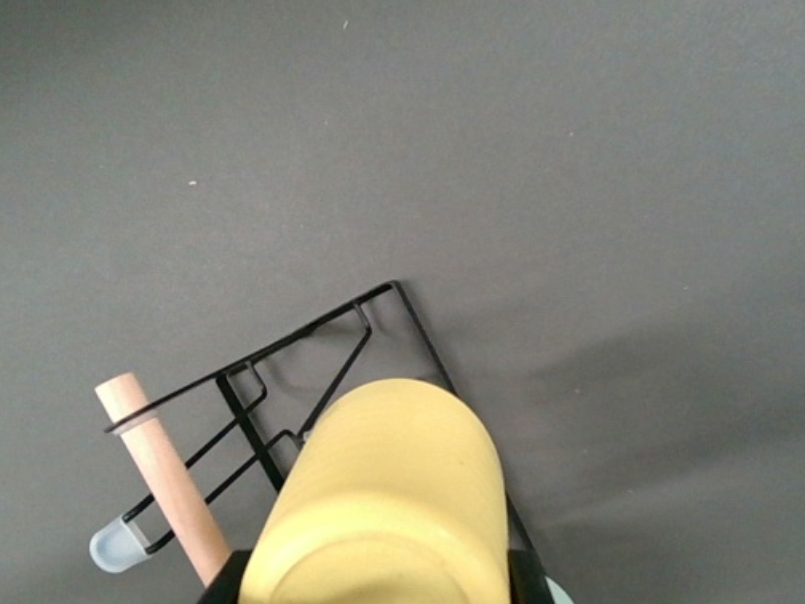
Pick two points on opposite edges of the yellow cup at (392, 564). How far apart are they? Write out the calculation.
Actual span ≈ 5.5 cm
Edge pixels: (248, 564), (508, 564)
Span in the image = 508 - 248 = 260 px
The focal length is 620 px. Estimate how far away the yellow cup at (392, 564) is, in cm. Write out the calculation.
Distance from the camera = focal length · actual span / span in the image = 620 · 5.5 / 260 = 13.1 cm
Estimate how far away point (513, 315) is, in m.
0.35
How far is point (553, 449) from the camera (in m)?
0.37
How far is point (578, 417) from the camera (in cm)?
35.9
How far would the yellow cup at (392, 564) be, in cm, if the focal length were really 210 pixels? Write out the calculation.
Distance from the camera = focal length · actual span / span in the image = 210 · 5.5 / 260 = 4.4 cm
